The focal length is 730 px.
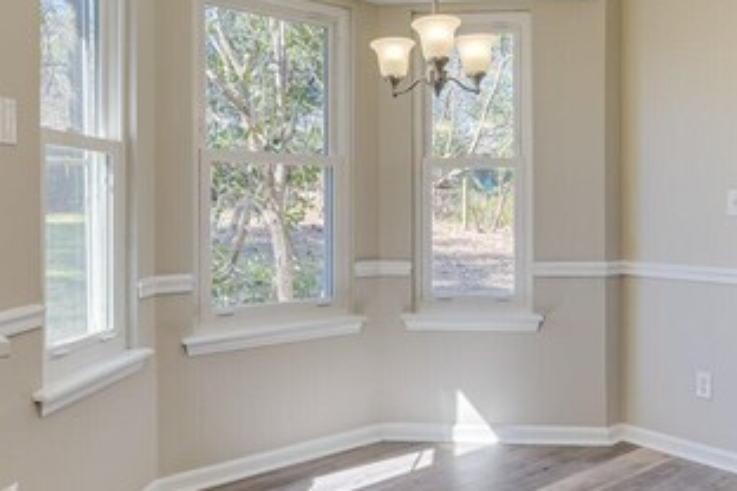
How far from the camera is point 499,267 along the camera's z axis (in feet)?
12.1

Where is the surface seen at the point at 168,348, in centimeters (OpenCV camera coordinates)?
(-80, 41, 312)

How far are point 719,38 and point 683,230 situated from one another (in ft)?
2.98

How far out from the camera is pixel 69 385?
8.11ft

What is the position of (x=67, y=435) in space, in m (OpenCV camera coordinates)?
(-0.96, 0.60, 2.53)

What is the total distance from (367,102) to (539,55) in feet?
2.94

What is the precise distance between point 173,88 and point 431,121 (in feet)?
4.15

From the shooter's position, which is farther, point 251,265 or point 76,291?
point 251,265

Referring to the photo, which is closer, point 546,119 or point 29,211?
point 29,211

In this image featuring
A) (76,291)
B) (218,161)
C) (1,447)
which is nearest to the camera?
(1,447)

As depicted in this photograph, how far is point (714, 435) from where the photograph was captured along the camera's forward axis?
3291mm

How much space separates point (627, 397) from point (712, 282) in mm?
778

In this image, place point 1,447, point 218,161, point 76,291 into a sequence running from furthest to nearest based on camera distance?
1. point 218,161
2. point 76,291
3. point 1,447

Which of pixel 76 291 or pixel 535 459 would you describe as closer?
pixel 76 291

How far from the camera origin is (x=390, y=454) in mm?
3531

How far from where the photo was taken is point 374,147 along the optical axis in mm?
3647

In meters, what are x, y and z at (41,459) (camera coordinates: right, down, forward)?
(-0.98, 0.64, 2.40)

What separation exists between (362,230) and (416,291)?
16.5 inches

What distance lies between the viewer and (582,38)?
3.50 m

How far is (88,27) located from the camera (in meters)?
2.78

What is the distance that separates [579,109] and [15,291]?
256 centimetres

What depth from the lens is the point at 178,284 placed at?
3116 millimetres

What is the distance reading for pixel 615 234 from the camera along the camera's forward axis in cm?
360
